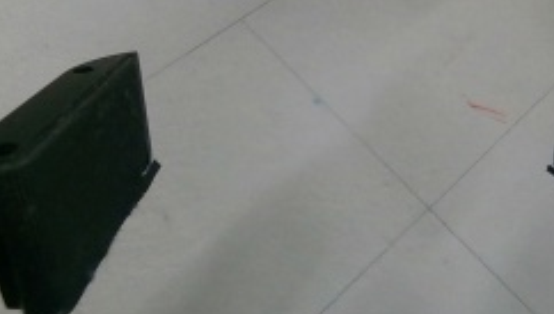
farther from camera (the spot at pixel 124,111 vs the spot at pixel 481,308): spot at pixel 481,308
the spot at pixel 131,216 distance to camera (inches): 5.8
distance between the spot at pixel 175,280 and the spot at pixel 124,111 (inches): 2.6
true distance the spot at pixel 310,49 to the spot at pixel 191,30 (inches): 1.6
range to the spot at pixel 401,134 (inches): 6.2
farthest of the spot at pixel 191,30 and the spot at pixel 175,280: spot at pixel 191,30
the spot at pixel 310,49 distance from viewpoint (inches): 6.7
